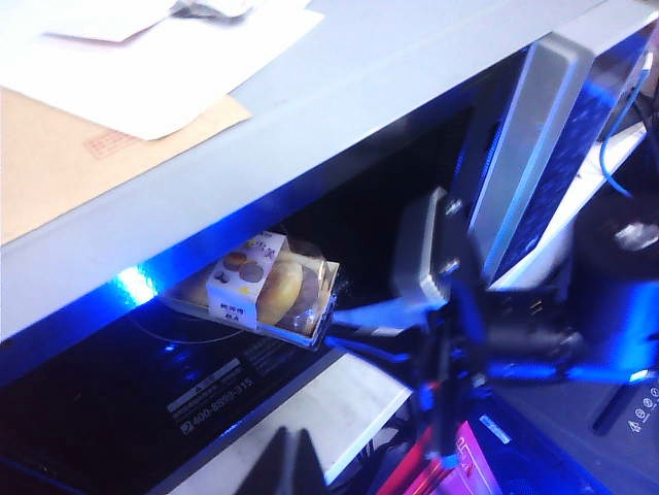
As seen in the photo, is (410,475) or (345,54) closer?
(345,54)

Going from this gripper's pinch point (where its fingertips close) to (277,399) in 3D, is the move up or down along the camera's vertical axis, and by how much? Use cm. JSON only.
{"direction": "down", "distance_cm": 8.2}

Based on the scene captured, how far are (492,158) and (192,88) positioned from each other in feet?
0.724

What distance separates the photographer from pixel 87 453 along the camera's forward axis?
1.089 ft

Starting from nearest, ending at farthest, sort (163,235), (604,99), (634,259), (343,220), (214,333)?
(163,235)
(634,259)
(604,99)
(214,333)
(343,220)

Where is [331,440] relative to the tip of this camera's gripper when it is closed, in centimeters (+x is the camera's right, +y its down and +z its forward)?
(0.3, 12.2, 29.5)

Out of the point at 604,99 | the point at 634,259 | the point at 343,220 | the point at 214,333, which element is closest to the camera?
the point at 634,259

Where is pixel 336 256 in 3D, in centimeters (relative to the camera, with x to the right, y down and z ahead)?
(-0.2, 0.7, 43.8)

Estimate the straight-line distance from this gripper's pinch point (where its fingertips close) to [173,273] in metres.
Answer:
0.110

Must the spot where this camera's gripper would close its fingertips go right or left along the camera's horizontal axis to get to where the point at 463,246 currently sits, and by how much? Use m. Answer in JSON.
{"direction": "right", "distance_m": 0.079}

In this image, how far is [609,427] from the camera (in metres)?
0.624

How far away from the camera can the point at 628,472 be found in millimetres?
589

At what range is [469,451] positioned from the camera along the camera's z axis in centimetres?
60.5

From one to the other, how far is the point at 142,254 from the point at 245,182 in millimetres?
50

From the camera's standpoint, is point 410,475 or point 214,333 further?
point 410,475

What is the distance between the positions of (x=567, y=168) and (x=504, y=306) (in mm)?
144

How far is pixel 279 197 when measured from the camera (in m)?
0.199

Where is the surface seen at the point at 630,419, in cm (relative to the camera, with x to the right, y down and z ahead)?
(39.2, 22.9, 62.9)

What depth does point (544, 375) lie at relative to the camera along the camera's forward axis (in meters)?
0.280

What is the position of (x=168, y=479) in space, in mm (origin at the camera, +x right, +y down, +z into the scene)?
(-119, 161, 329)

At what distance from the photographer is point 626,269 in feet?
0.725

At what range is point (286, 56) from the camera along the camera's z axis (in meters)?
0.249

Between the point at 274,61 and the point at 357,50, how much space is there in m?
0.046

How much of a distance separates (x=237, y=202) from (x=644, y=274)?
0.612 feet

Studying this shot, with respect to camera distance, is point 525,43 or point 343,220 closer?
point 525,43

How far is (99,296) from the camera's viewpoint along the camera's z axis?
6.53 inches
